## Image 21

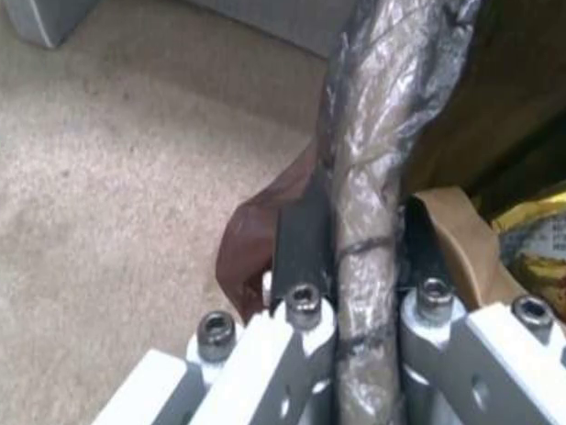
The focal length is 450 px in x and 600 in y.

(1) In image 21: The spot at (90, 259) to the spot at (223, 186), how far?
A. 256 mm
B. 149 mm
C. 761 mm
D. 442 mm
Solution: B. 149 mm
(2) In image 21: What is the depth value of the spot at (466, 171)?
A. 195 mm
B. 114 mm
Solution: A. 195 mm
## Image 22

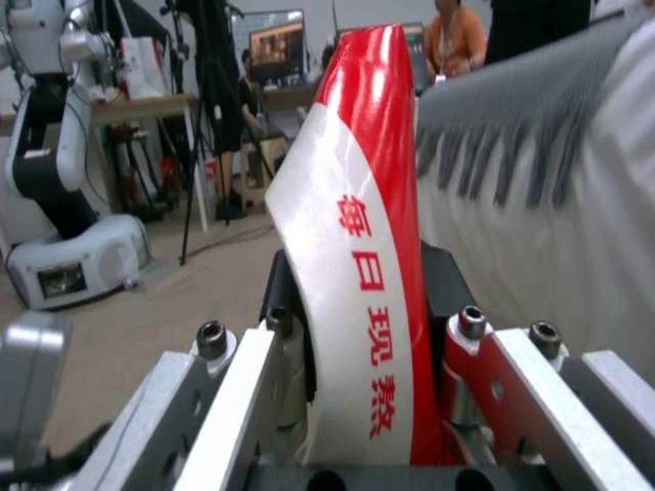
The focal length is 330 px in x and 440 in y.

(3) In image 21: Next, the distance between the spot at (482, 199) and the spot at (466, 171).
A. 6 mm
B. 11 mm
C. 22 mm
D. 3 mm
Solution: C. 22 mm
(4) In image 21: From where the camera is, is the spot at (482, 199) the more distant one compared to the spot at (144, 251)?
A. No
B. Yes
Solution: A. No
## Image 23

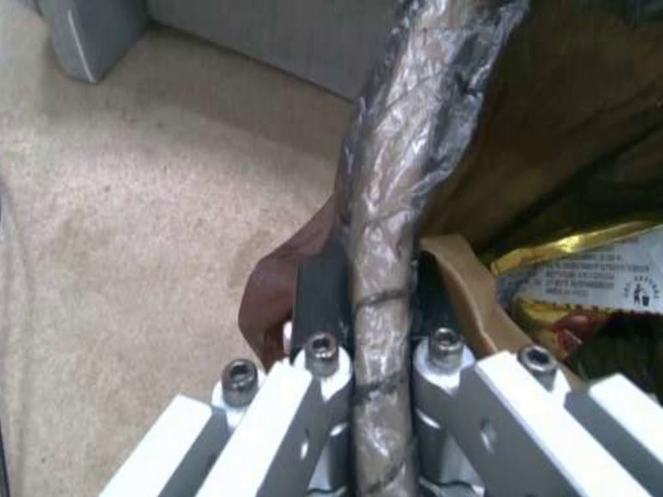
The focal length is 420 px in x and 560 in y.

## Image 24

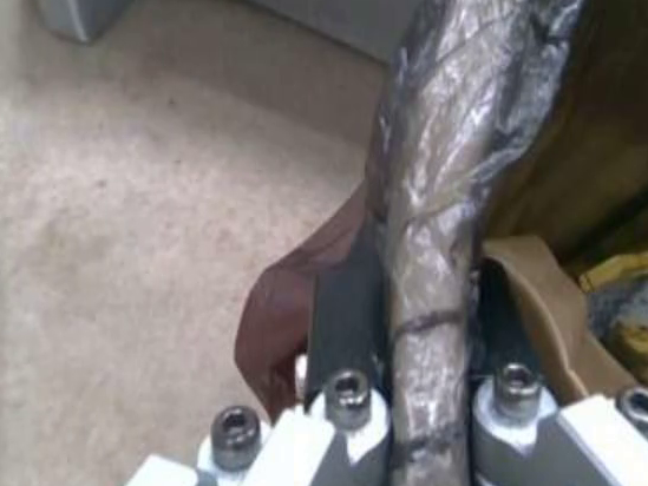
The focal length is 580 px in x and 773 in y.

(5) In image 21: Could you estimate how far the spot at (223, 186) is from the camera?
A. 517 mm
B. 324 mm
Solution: A. 517 mm
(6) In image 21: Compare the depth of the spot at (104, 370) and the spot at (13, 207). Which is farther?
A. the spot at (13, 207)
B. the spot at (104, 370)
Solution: A. the spot at (13, 207)
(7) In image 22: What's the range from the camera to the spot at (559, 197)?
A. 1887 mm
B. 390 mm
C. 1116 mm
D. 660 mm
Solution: B. 390 mm
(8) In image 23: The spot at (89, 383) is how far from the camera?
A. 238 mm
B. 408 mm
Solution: B. 408 mm
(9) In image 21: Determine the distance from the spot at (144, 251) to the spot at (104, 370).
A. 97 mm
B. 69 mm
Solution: A. 97 mm
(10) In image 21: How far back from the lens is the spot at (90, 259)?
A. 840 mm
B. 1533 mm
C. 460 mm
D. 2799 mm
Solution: C. 460 mm
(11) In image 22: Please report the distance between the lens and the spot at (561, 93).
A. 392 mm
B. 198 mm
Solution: A. 392 mm
